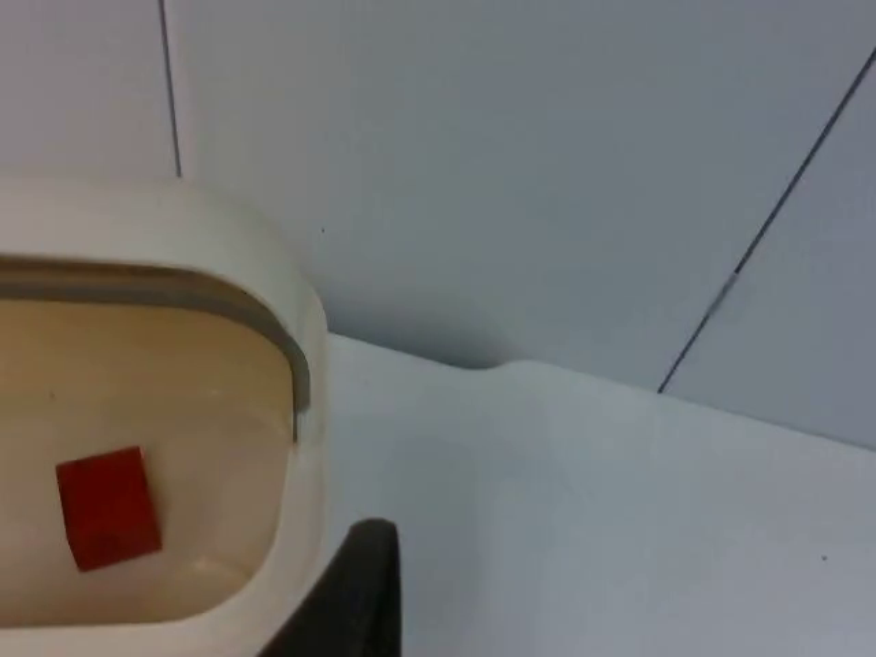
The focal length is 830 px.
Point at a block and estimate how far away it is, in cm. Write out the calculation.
Pixel: (107, 507)
Edges: (95, 456), (121, 561)
Apparent size = sqrt((121 - 95)^2 + (561 - 456)^2) = 108 px
True size ≈ 6.7 cm
Distance = focal length * true size / apparent size = 830 * 6.7 / 108 = 51.5 cm
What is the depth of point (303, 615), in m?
0.086
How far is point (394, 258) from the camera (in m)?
0.641
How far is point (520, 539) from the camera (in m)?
0.591
